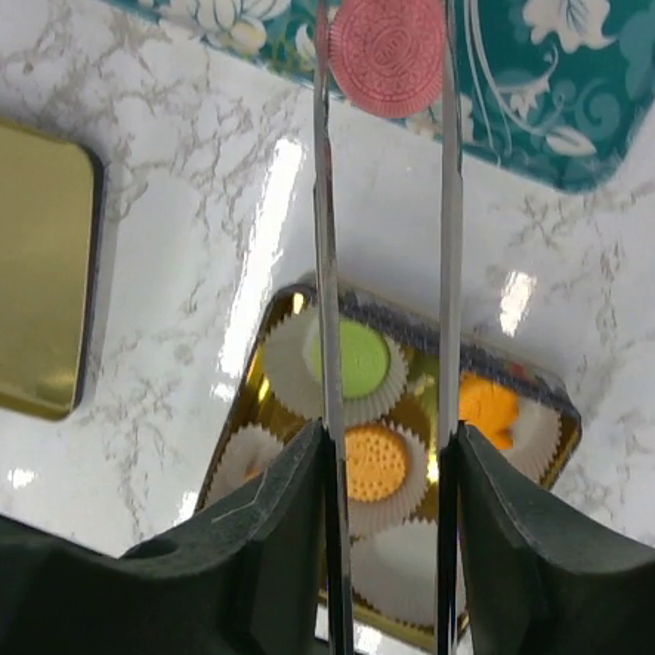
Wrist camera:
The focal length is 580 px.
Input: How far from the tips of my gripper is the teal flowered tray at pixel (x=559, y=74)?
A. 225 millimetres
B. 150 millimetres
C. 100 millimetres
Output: A
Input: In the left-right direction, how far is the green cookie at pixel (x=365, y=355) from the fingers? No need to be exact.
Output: Left 15 millimetres
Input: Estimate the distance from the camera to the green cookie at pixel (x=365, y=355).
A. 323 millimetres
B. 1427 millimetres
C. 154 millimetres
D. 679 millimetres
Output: A
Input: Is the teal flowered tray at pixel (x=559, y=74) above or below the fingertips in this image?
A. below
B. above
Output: B
